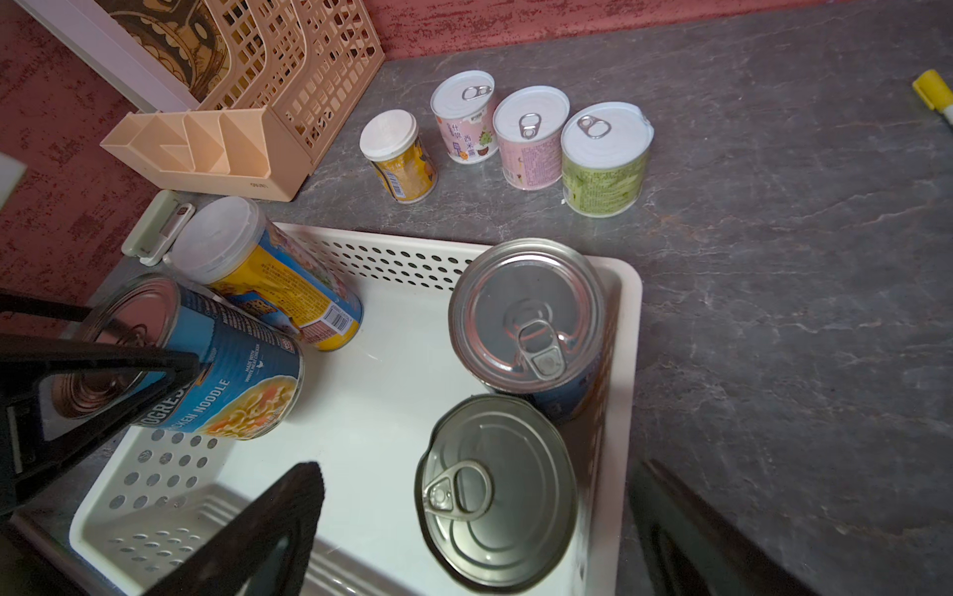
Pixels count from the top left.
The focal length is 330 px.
A grasp on the green can located at (607, 135) requires a jaw opening of about 7.0 centimeters.
A gripper closing on the silver-topped can located at (527, 301) needs an opening of about 8.7 centimeters.
Ranking the green can located at (607, 135) and the silver-topped can located at (527, 301) by depth, the farther comes out as the green can.
Along the camera's viewing axis, the basket located at (176, 483) is 27.8 centimeters out.
